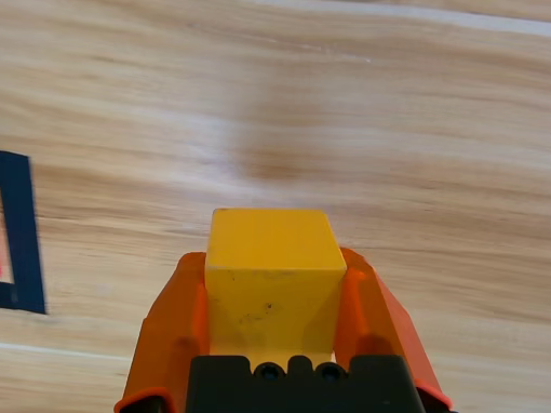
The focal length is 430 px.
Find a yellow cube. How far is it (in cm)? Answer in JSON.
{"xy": [274, 261], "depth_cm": 12.4}
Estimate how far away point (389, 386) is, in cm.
7.6
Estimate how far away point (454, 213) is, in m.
0.226
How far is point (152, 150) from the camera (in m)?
0.219
